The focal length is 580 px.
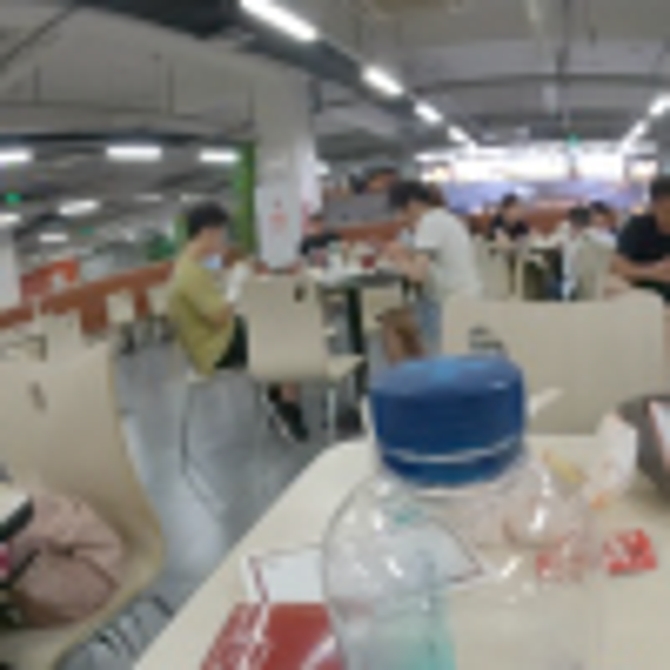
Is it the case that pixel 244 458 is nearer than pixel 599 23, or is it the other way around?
pixel 244 458

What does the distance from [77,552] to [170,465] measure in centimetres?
219.8

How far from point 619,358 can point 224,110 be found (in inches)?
285.18

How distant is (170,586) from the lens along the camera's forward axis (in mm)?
1840

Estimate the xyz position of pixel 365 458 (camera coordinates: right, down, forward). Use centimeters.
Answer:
(3.1, 13.2, 62.3)

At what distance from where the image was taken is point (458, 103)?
7495 mm

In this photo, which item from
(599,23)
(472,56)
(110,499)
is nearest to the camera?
(110,499)

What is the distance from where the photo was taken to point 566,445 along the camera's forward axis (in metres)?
0.566

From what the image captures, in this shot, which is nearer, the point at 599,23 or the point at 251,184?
the point at 599,23

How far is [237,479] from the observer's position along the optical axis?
2.696 metres

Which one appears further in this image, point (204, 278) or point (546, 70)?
point (546, 70)

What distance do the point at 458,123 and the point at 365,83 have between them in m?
2.177

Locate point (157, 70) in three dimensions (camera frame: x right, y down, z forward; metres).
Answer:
(-2.051, -2.912, 5.568)

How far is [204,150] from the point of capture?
7563 millimetres

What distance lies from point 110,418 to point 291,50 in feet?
15.723

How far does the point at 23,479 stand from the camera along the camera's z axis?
1.274 meters

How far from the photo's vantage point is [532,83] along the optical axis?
6.956 metres

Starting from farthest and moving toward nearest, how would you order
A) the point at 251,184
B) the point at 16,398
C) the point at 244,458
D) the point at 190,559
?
the point at 251,184
the point at 244,458
the point at 190,559
the point at 16,398

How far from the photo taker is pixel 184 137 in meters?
7.129

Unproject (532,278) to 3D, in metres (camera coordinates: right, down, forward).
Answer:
(1.350, -0.435, 3.951)

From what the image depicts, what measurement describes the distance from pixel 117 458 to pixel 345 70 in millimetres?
5494

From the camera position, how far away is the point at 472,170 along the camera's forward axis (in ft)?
24.791

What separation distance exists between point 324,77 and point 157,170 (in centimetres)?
312.9
